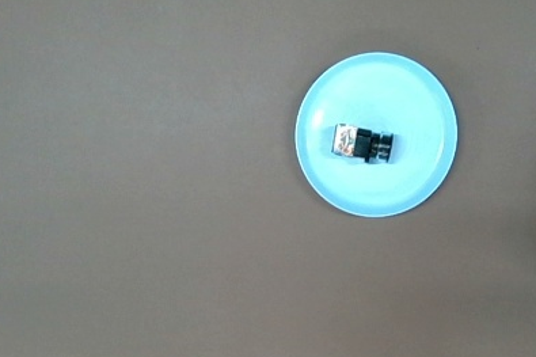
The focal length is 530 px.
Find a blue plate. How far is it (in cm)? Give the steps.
Pixel: (384, 92)
Opposite edges: (376, 53), (376, 216)
Size in pixels = 216 − 53 = 163 px
Actual size ≈ 18.5 cm
Depth = focal length × actual size ÷ size in pixels = 530 × 18.5 ÷ 163 = 60.2 cm
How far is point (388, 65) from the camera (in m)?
0.597
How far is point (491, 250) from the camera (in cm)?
64.3
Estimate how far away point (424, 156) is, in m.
0.618
